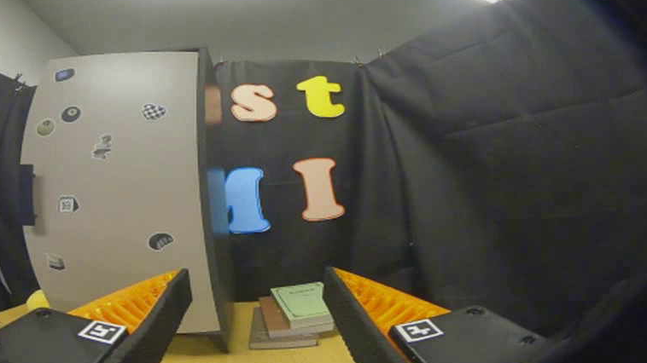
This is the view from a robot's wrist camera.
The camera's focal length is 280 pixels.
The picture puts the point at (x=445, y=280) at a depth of 84.7 centimetres.
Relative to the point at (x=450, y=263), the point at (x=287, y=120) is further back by 21.3 centimetres.
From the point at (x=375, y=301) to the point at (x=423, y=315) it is 2.5 centimetres.
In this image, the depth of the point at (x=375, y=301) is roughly 11.6 centimetres.
